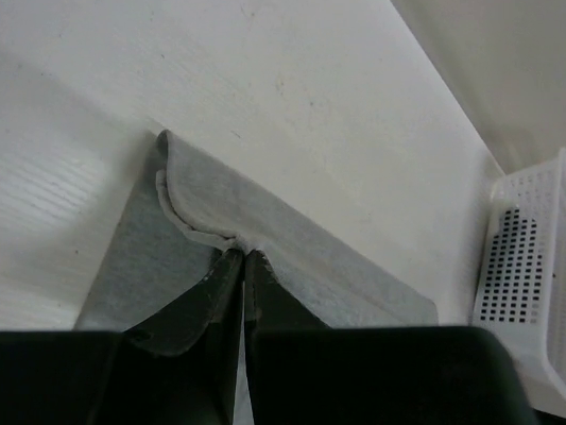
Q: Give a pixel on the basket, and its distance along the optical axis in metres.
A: (541, 272), 0.582 meters
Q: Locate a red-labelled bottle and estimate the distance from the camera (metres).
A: red-labelled bottle not found
